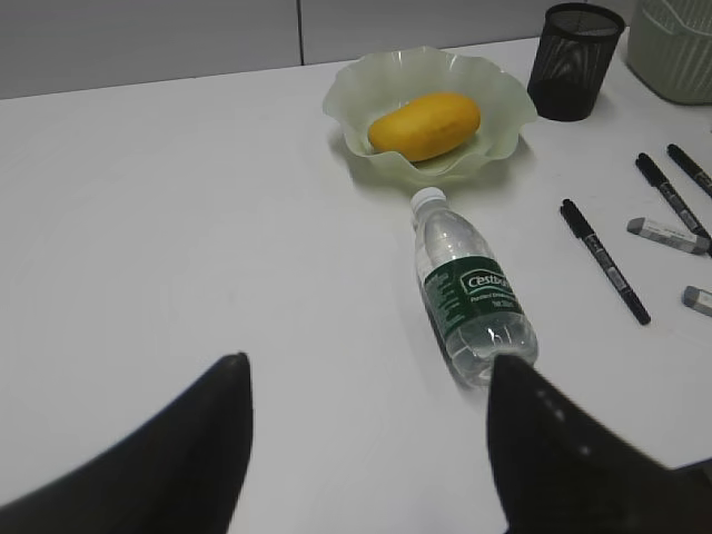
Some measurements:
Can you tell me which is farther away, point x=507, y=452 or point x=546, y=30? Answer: That's point x=546, y=30.
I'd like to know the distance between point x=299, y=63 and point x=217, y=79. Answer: That's roughly 0.106 meters.
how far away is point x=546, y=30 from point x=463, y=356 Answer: approx 0.390 meters
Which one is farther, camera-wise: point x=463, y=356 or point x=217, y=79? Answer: Point x=217, y=79, it's more distant.
